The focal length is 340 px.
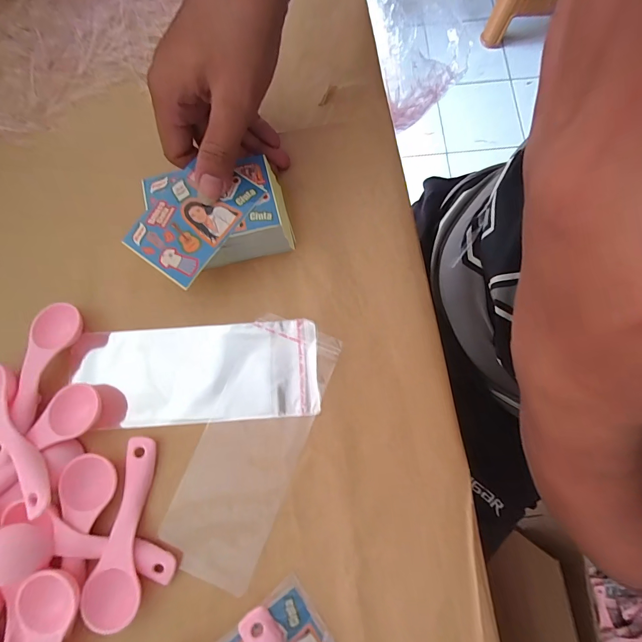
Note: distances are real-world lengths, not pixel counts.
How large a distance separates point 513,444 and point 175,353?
14.57 inches

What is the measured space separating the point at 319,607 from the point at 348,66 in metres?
0.429

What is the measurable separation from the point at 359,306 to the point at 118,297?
0.190 meters

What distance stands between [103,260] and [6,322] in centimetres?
9.0

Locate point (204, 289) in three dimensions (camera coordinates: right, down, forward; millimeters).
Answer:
(-91, -25, 271)

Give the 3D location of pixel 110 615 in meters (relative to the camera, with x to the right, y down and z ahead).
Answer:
(-0.129, 0.181, 0.212)

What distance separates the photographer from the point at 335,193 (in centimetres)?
29.1

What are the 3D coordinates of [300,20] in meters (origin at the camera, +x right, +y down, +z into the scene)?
(-0.019, -0.271, 0.311)

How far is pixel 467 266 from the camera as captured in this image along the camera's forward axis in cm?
35.0

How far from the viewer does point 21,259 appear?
0.286 metres

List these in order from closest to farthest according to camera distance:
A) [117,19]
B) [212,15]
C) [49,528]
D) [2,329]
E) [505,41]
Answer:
[212,15], [49,528], [2,329], [117,19], [505,41]

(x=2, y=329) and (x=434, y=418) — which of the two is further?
(x=2, y=329)

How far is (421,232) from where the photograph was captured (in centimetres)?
43.8

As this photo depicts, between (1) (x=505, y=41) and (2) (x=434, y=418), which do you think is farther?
(1) (x=505, y=41)

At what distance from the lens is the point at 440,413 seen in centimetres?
24.6

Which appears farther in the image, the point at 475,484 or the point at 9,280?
the point at 475,484

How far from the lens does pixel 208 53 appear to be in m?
0.197

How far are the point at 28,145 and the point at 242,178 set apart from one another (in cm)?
20.6

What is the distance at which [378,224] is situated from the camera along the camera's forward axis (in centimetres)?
27.8

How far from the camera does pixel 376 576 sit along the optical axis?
0.227 metres

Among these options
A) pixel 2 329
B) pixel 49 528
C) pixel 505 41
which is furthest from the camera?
pixel 505 41

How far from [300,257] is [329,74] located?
17.6cm

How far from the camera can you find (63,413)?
9.24 inches
